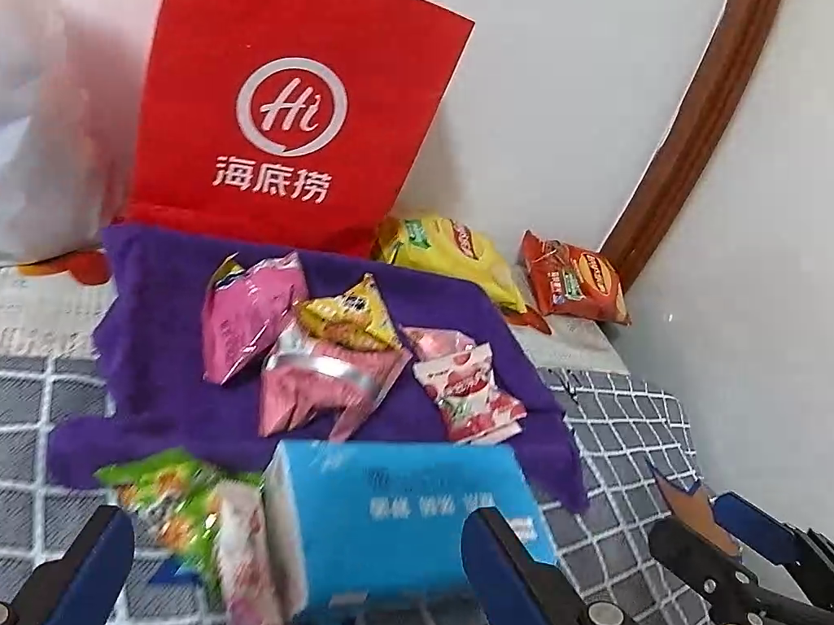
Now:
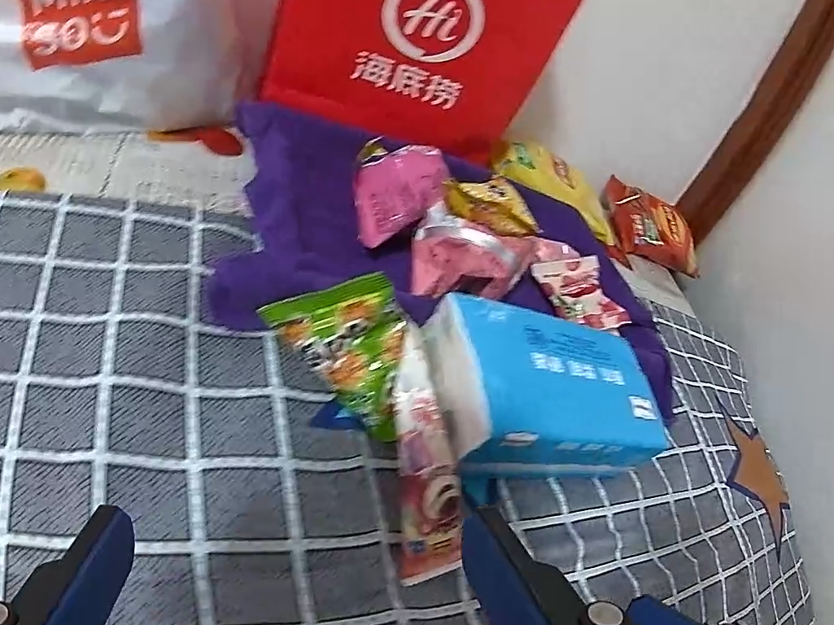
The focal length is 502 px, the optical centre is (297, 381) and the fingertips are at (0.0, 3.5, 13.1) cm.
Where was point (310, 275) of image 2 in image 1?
[136, 440]
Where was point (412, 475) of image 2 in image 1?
out of view
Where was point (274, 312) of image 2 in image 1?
[108, 476]
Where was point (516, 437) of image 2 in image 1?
[345, 597]
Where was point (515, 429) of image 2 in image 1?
[343, 589]
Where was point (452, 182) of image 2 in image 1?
[304, 301]
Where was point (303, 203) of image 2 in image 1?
[153, 342]
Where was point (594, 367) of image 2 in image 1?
[454, 498]
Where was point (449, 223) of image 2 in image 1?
[298, 350]
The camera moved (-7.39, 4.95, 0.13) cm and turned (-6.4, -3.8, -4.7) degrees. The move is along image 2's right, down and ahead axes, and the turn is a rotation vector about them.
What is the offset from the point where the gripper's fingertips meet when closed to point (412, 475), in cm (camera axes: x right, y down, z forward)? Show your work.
Same point in image 1: out of view, so can't triangulate
Depth ≈ 22.1 cm
Right of the camera ≈ 5.2 cm
Down from the camera ≈ 4.3 cm
Offset = (right, down, depth) − fingertips = (5.2, 4.3, 22.1) − (0.0, 3.5, 13.1) = (5.2, 0.8, 9.0) cm
Would closing now pinch that exact spot? no
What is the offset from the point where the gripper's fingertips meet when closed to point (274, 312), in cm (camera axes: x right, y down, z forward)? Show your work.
Same point in image 1: (108, 476)
Lens distortion: too large to triangulate
Depth ≈ 25.6 cm
Right of the camera = (x − centre x) × depth / focal length = (274 − 297) × 25.6 / 502 = -1.2 cm
Down from the camera = (y − centre y) × depth / focal length = (312 − 381) × 25.6 / 502 = -3.5 cm
Offset = (right, down, depth) − fingertips = (-1.2, -3.5, 25.6) − (0.0, 3.5, 13.1) = (-1.2, -7.0, 12.5) cm
Would closing now pinch that exact spot? no
